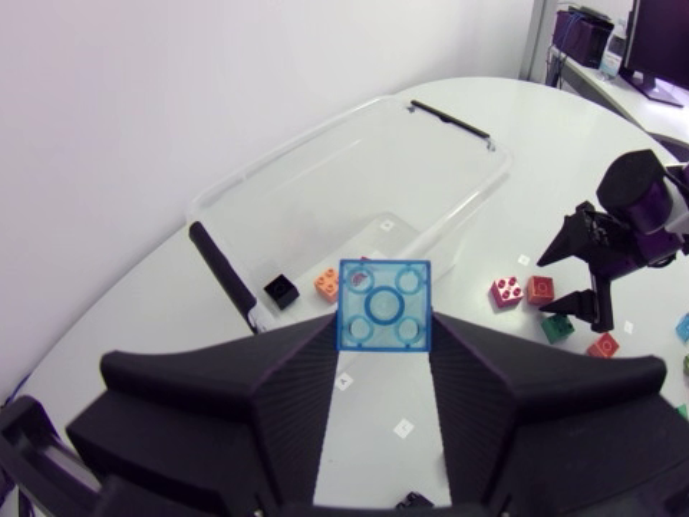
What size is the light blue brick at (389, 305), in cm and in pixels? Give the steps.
Real size ≈ 3.1 cm
Endpoints: (338, 305), (431, 305)
Apparent size = 431 - 338 = 93 px
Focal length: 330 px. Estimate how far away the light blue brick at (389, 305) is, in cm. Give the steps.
Distance from the camera = focal length × real size / apparent size = 330 × 3.1 / 93 = 11.0 cm
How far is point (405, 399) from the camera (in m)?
0.32
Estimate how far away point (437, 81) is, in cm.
82.3
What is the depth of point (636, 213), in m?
0.21
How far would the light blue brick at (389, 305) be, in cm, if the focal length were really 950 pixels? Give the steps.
Distance from the camera = focal length × real size / apparent size = 950 × 3.1 / 93 = 31.7 cm
